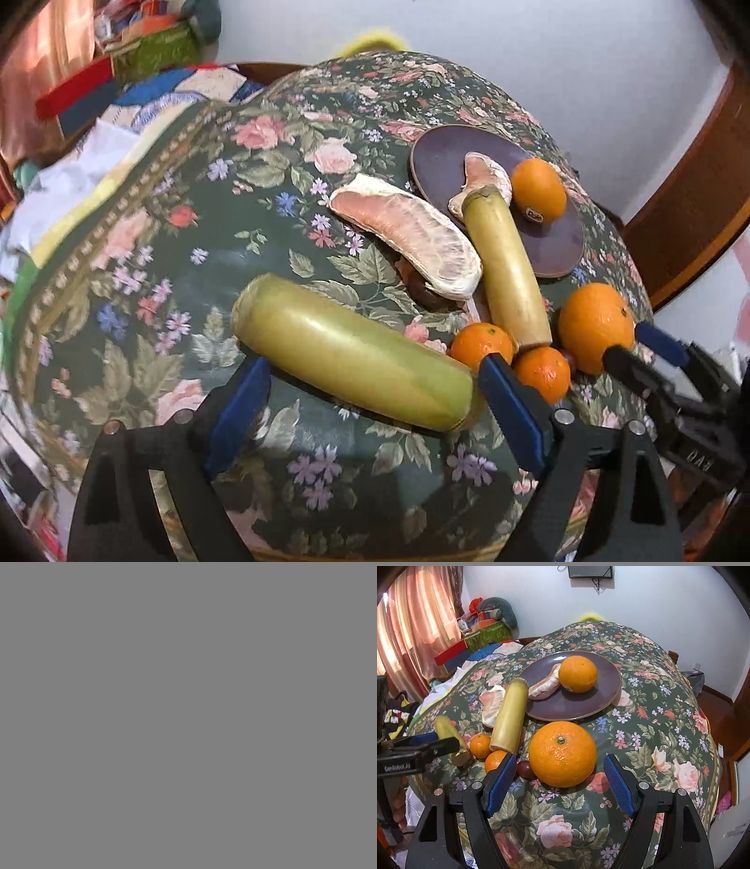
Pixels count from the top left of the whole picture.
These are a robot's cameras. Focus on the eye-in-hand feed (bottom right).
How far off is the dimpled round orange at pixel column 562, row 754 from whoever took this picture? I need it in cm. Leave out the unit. 12
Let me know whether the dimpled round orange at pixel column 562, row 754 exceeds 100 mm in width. no
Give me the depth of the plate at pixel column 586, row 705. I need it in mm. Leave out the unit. 212
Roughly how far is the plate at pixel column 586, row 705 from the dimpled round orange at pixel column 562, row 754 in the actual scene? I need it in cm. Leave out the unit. 11
